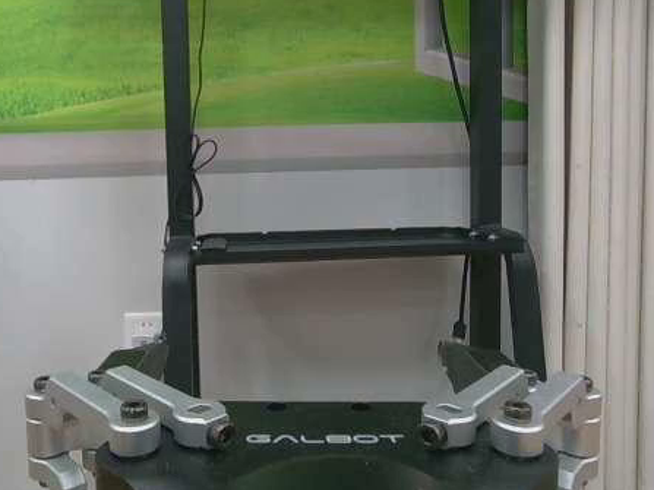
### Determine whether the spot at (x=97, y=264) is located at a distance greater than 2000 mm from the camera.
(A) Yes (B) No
(B) No

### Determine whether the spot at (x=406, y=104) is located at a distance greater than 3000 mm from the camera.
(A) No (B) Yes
(A) No

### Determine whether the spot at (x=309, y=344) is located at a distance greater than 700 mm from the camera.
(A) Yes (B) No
(A) Yes

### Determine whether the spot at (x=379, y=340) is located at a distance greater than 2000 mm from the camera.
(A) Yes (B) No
(B) No

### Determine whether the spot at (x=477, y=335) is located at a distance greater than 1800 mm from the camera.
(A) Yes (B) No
(B) No

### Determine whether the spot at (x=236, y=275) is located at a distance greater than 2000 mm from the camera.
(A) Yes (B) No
(B) No

